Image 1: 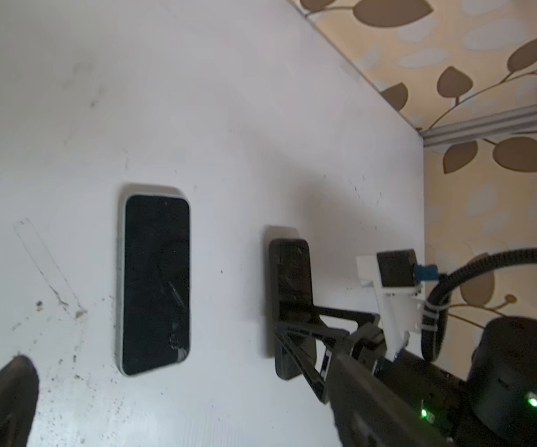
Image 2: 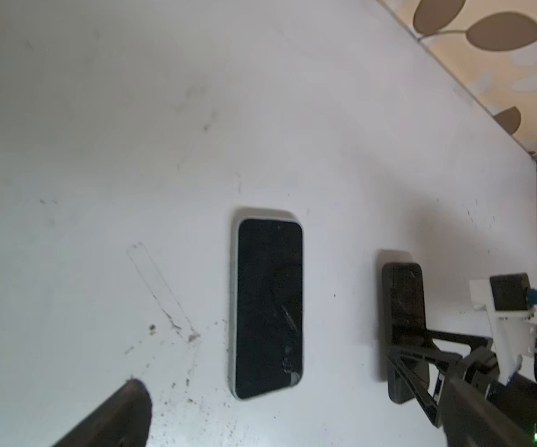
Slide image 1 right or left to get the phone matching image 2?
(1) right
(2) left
1
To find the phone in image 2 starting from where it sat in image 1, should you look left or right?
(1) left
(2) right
2
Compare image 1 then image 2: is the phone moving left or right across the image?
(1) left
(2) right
2
